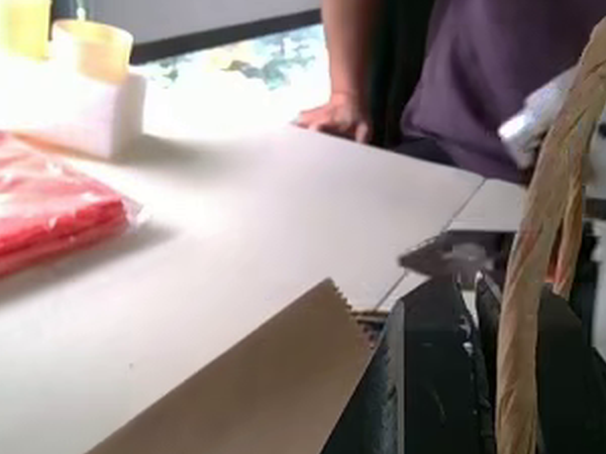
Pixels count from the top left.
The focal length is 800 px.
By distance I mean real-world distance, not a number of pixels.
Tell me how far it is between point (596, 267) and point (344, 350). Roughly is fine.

6 inches

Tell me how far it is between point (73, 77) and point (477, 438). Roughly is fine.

24 inches

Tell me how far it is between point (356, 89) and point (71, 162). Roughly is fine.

19 inches

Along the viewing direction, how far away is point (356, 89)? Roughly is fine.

40 inches

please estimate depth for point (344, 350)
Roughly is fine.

6 inches

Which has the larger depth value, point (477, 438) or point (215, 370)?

point (215, 370)

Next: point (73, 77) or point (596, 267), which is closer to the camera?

point (596, 267)

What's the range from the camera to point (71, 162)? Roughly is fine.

25 inches

